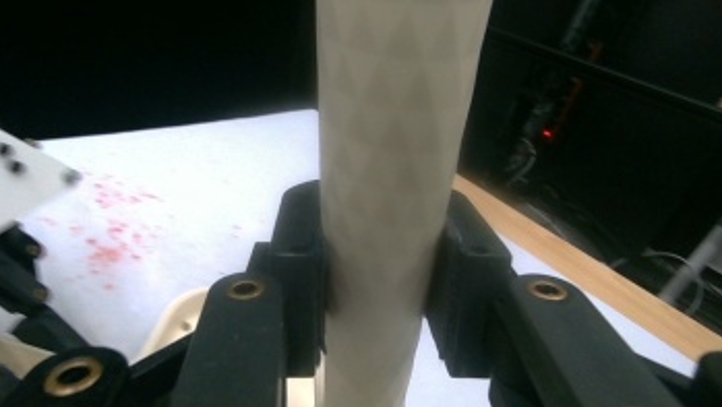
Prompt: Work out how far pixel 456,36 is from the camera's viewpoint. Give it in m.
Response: Its depth is about 0.062 metres.

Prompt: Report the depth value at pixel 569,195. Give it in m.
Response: 1.890 metres, roughly.

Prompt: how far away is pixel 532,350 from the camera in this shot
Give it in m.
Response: That's 0.063 metres.

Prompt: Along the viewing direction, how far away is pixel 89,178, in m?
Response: Around 0.376 metres.

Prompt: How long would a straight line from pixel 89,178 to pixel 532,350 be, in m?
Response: Looks like 0.409 metres.

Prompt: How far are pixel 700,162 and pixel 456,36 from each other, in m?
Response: 1.737 metres or so.

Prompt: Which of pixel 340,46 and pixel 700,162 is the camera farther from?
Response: Looks like pixel 700,162.

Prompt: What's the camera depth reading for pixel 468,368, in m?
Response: The depth is 0.084 metres.

